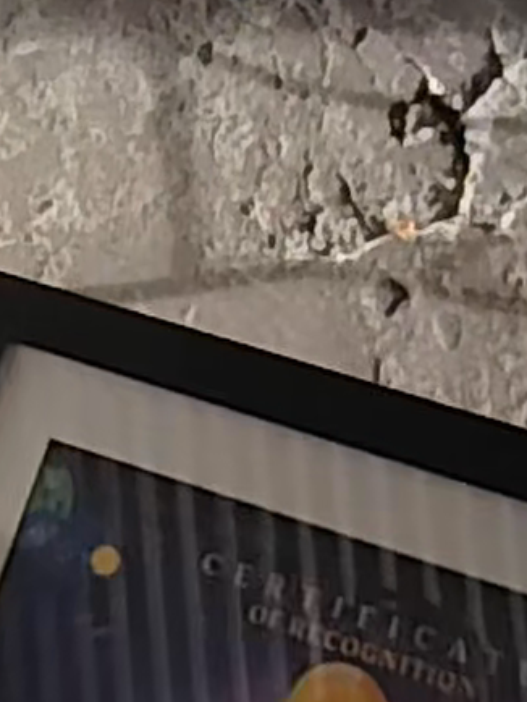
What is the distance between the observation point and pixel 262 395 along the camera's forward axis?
0.49 m

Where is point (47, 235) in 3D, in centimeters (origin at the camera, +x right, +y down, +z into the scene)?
(-28.2, -15.1, 157.7)

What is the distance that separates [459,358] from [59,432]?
3.552 feet

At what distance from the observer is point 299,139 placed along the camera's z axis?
64.77 inches

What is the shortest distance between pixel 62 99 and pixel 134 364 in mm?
1229

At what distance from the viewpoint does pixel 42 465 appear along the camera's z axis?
1.611 feet

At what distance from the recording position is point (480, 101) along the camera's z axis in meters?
1.69

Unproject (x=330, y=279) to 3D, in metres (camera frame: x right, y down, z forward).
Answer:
(0.086, -0.094, 1.573)

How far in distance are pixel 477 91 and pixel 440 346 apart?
400 mm

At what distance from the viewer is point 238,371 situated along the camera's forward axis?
0.49 metres

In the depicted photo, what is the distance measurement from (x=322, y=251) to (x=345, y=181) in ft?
0.38

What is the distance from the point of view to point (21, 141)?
162.9 centimetres

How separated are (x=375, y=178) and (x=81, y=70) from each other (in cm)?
44.0

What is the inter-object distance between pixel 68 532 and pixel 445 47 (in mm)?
1364

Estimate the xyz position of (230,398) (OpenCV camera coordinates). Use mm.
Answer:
(-13, 18, 496)

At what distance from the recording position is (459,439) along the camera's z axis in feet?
1.56

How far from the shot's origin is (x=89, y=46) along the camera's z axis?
1686 millimetres

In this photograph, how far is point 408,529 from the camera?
0.48 meters
